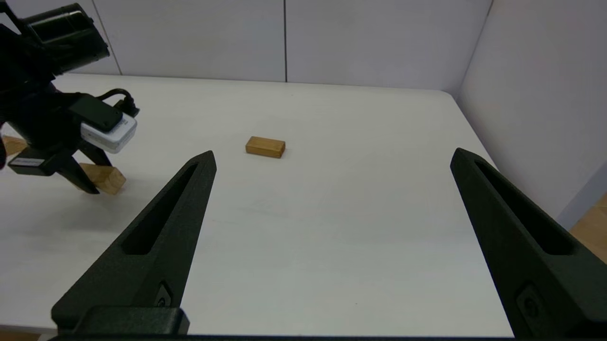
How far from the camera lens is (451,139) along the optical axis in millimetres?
533

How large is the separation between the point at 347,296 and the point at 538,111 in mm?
375

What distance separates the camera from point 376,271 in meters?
0.334

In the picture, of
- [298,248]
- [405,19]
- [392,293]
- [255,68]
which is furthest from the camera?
[255,68]

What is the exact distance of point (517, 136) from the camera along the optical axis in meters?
0.470

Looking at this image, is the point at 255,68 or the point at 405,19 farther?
the point at 255,68

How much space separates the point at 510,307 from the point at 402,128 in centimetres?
50.3

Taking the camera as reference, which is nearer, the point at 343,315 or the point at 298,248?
the point at 343,315

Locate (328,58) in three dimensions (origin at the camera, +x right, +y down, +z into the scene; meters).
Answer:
(0.052, -0.238, 0.639)

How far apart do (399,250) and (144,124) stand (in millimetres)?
484

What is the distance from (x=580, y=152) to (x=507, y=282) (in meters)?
0.389

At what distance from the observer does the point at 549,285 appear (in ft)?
0.234

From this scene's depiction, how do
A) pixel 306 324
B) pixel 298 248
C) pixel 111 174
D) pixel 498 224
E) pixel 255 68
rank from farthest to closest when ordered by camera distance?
pixel 255 68 > pixel 111 174 > pixel 298 248 > pixel 306 324 > pixel 498 224

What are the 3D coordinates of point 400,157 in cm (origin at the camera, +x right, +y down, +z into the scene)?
(15.5, -2.4, 49.1)

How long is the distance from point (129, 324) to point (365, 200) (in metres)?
0.377

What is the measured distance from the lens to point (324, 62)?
0.644 m

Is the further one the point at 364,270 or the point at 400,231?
the point at 400,231

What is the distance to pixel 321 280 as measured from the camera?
0.325 m

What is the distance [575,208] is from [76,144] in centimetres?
58.9

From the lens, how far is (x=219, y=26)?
612 mm

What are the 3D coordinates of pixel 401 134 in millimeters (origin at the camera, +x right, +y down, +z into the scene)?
(172, -67, 542)

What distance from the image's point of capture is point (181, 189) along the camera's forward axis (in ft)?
0.328

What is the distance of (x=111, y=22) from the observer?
2.044ft
